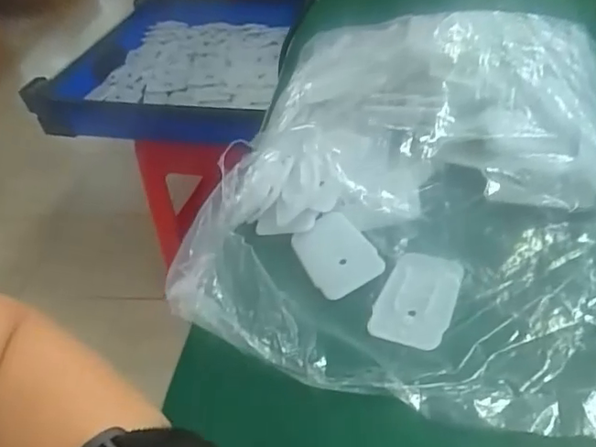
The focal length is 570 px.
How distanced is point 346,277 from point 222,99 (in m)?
0.734

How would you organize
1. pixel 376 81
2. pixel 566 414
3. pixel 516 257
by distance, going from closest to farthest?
pixel 566 414, pixel 516 257, pixel 376 81

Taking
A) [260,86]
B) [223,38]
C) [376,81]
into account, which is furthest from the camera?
[223,38]

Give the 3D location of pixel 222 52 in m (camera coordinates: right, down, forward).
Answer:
(-0.151, -0.341, 1.149)

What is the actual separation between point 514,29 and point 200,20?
872 mm

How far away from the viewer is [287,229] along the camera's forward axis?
0.396 m

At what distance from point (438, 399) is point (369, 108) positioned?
0.228 meters

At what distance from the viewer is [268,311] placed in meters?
0.327

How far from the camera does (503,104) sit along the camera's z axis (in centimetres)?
38.9

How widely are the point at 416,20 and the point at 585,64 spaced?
0.132 meters

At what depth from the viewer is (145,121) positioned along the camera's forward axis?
983mm

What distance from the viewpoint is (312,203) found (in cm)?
39.6

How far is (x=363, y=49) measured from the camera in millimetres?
471

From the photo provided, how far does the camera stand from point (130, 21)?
1.159m

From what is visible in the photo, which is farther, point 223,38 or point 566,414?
point 223,38

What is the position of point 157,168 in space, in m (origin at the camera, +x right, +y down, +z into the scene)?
(-0.243, -0.096, 1.006)

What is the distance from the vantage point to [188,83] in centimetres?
103.8

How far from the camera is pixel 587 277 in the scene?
1.058 feet

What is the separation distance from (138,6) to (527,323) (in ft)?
3.527

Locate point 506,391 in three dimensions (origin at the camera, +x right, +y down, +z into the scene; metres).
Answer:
(0.107, 0.086, 0.287)

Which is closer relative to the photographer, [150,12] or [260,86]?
[260,86]

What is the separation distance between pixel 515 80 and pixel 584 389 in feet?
0.692

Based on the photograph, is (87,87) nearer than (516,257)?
No
